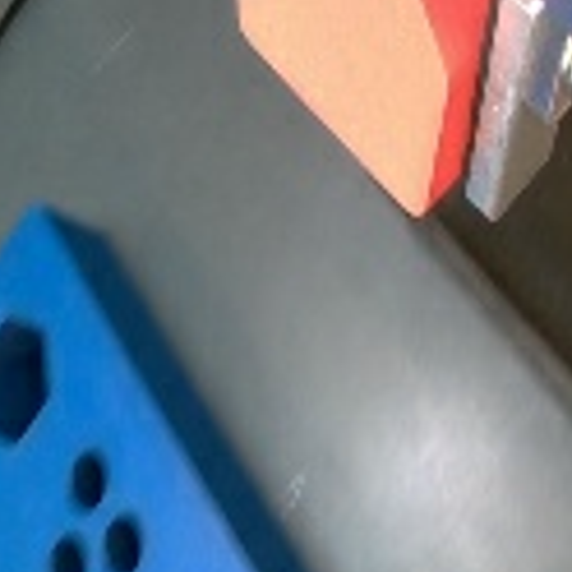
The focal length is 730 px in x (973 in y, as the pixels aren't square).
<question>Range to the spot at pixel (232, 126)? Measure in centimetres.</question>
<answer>36.6 centimetres</answer>
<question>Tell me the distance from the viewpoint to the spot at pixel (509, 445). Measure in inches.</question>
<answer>11.7 inches</answer>
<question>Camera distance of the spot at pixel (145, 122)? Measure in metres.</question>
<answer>0.387 metres</answer>
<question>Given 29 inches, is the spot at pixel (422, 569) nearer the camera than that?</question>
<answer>Yes</answer>
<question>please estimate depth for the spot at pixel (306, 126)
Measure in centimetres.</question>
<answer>35.0 centimetres</answer>
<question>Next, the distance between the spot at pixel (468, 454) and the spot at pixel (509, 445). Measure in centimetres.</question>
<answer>1.7 centimetres</answer>
